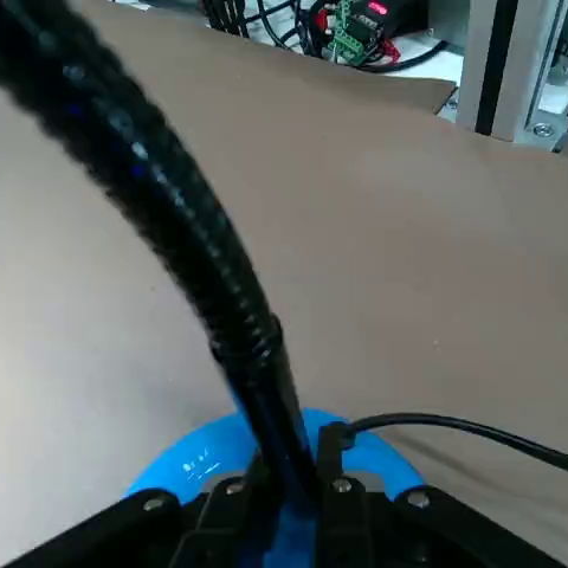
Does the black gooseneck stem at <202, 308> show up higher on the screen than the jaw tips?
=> Yes.
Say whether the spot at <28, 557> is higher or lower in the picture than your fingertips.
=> The spot at <28, 557> is lower in the picture.
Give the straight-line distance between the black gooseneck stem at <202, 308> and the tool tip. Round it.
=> About 4 in from the black gooseneck stem at <202, 308>.
